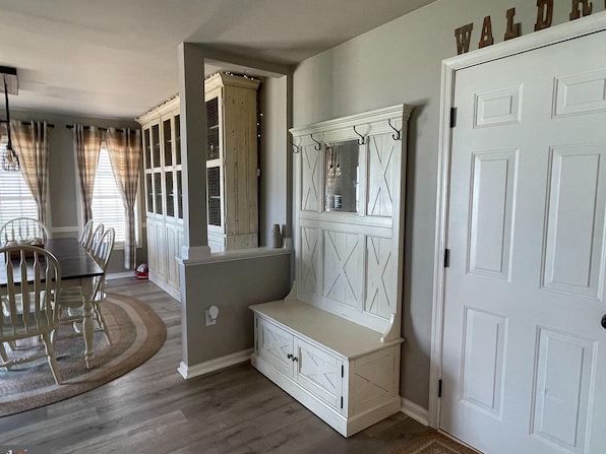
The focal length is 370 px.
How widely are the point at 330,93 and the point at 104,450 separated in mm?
2730

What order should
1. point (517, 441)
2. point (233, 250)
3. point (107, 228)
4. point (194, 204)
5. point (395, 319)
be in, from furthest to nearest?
point (107, 228) > point (233, 250) > point (194, 204) > point (395, 319) > point (517, 441)

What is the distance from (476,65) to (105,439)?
9.53 ft

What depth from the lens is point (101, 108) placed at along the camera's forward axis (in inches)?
192

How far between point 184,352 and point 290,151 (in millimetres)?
1862

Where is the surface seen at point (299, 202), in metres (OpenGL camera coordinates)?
(-0.03, 0.21, -3.16)

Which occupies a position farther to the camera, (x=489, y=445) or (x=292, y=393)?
(x=292, y=393)

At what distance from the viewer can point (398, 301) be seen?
2.38 meters

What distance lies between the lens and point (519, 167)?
184 cm

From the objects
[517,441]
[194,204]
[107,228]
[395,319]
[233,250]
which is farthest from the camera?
[107,228]

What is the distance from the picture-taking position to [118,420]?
7.55ft

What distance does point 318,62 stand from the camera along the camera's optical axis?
2.97 metres

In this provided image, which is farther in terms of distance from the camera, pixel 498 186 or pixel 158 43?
pixel 158 43

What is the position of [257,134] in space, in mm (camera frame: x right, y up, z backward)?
(-434, 884, -3567)

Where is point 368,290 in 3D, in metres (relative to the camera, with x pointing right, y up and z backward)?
(0.45, -0.44, -2.58)

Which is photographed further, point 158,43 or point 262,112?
point 262,112

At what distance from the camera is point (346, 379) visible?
2167mm

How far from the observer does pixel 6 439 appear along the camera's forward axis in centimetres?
211

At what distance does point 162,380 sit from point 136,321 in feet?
4.60

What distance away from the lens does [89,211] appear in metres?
5.56

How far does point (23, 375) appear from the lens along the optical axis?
9.34 ft

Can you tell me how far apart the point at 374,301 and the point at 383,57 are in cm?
161

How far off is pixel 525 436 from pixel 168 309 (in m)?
3.70
